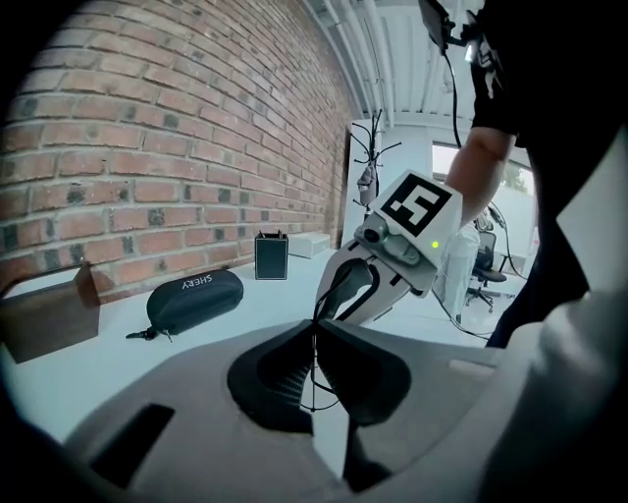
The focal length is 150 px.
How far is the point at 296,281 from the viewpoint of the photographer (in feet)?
1.335

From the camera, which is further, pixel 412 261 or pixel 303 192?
pixel 303 192

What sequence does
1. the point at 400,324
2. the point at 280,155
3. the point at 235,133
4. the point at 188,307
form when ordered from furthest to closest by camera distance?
the point at 280,155 > the point at 235,133 > the point at 400,324 > the point at 188,307

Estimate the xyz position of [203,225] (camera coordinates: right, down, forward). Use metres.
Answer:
(-0.309, -0.062, 0.356)

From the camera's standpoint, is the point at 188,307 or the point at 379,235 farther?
the point at 188,307

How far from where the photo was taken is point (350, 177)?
1.256 meters

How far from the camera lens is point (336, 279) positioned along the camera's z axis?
0.571 ft

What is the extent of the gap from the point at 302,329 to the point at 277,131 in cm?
70.3

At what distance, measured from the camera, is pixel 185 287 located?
172mm

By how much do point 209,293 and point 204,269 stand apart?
0.238 metres

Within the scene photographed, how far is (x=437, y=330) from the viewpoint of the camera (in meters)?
0.213

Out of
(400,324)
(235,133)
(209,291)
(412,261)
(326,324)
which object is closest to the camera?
(326,324)

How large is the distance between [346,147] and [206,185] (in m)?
1.443

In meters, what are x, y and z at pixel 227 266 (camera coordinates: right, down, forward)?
(-0.287, 0.063, 0.445)

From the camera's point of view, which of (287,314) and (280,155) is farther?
(280,155)

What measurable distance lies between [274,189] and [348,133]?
1341 millimetres

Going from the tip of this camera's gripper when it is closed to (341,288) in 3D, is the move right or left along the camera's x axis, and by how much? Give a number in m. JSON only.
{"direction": "right", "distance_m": 0.026}

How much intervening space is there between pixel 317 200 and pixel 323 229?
9.43 inches

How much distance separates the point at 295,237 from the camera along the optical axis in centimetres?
64.9

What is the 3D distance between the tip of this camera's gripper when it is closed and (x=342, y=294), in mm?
77

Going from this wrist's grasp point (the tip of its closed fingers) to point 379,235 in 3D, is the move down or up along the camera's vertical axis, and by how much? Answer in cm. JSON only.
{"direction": "up", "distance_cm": 6.6}

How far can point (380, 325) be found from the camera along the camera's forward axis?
0.789 feet

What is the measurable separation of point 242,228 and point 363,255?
444mm

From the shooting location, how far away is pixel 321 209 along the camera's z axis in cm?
103.1

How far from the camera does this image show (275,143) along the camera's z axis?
528 millimetres

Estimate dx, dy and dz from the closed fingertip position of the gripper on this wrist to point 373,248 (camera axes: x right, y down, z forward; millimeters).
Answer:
(59, -53, 50)

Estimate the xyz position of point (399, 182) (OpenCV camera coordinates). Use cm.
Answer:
(9.0, -6.9, 13.6)
